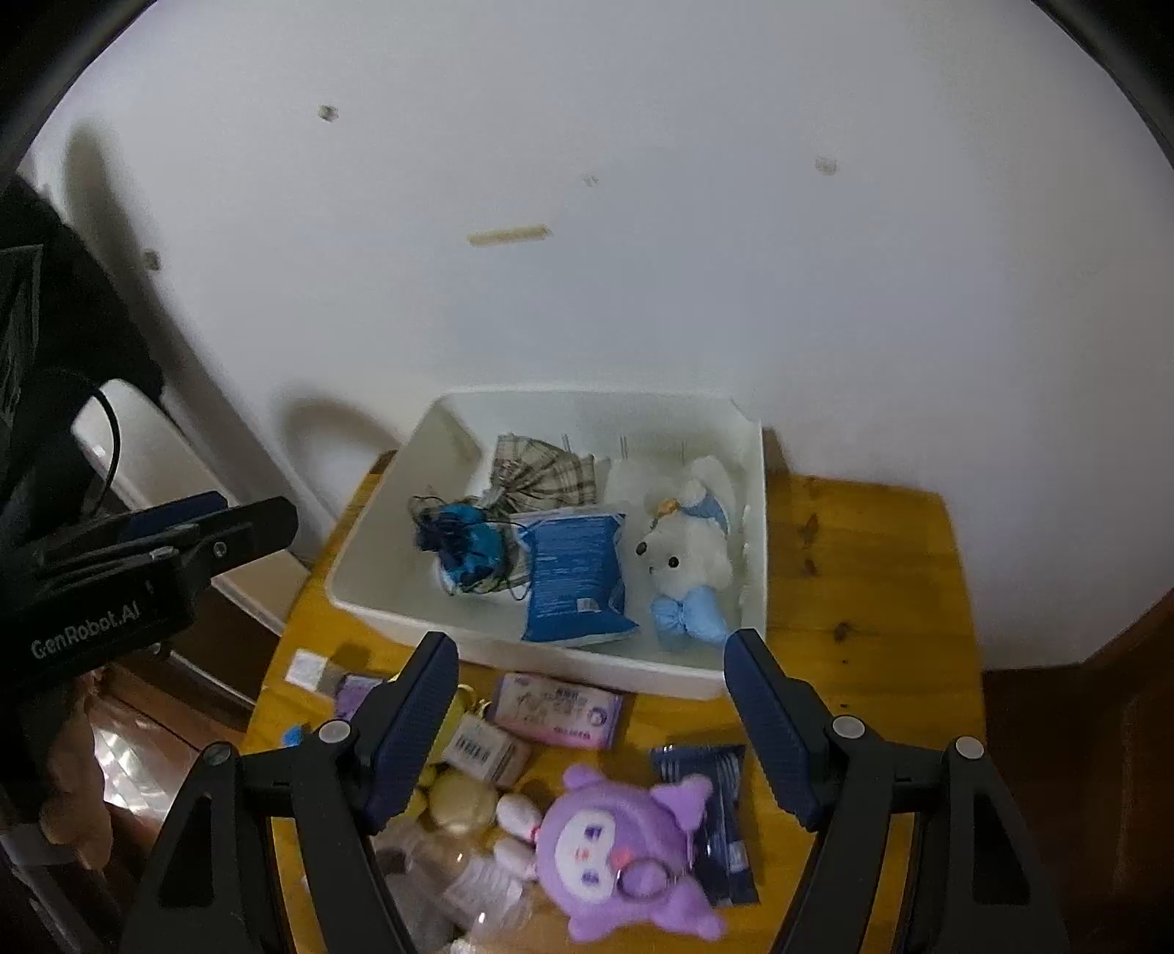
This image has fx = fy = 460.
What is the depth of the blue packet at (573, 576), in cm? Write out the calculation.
Physical span ≈ 6.8 cm
Endpoints: (530, 579), (621, 573)
Span in the image = √((621 - 530)² + (579 - 573)²) = 91 px
Depth = focal length × physical span / span in the image = 460 × 6.8 / 91 = 34.4 cm
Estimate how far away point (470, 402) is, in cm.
40.7
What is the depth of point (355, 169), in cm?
23.6
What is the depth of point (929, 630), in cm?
28.2
